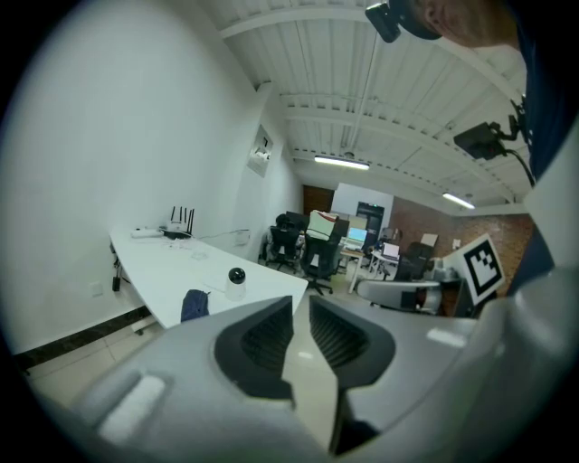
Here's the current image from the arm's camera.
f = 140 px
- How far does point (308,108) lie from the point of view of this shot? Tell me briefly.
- In camera coordinates, point (308,108) has a depth of 1.76 m.
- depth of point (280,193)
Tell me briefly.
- Looking through the camera, point (280,193) is about 3.22 m away.
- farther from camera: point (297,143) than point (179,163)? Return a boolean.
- true
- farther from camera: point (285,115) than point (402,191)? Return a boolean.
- false
